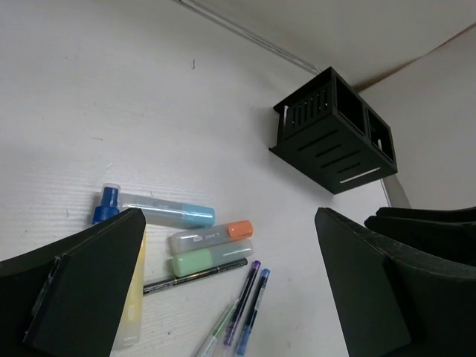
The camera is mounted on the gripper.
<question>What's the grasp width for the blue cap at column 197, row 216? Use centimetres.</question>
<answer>about 2.4 cm</answer>
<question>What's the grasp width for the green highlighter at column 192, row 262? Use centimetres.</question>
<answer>about 2.3 cm</answer>
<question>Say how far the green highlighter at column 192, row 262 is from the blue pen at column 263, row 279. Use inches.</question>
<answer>about 4.6 in</answer>
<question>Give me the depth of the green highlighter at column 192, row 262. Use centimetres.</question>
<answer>about 31.5 cm</answer>
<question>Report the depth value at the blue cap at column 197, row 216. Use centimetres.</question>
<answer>about 33.9 cm</answer>
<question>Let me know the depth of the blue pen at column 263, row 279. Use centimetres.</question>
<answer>about 38.5 cm</answer>
